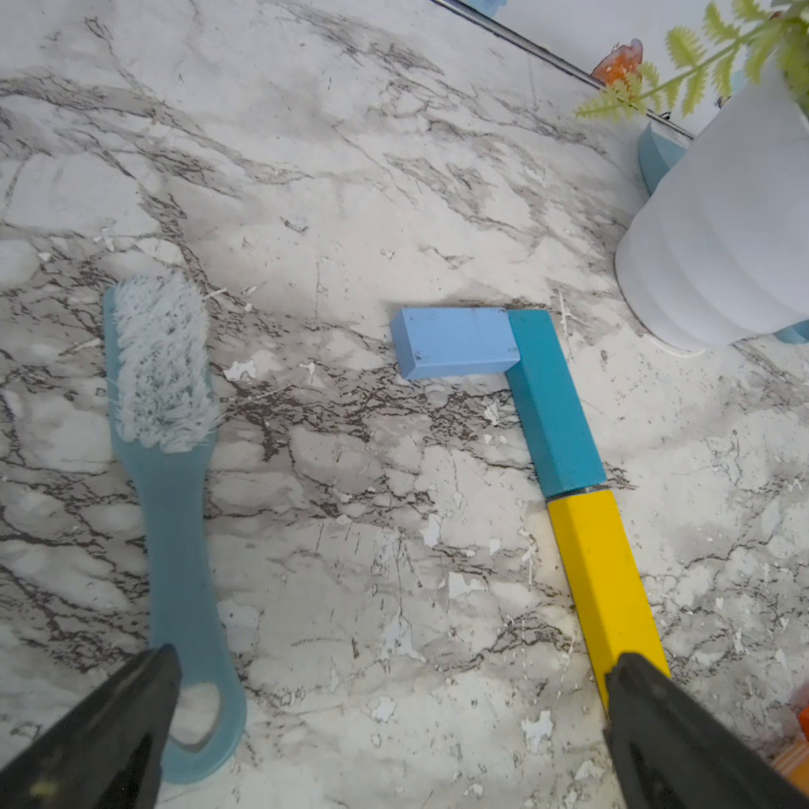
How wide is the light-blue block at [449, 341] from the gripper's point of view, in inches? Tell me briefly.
To fit around the light-blue block at [449, 341], the fingers should spread 1.2 in.
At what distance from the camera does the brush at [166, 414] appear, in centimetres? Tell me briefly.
Looking through the camera, the brush at [166, 414] is about 15.9 cm away.
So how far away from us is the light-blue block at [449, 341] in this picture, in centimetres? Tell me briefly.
The light-blue block at [449, 341] has a depth from the camera of 21.5 cm.
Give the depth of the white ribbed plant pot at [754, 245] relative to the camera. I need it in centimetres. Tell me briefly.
The white ribbed plant pot at [754, 245] sits 22.1 cm from the camera.
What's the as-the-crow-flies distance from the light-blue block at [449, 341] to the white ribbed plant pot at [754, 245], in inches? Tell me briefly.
Straight-line distance, the light-blue block at [449, 341] to the white ribbed plant pot at [754, 245]: 6.2 in.
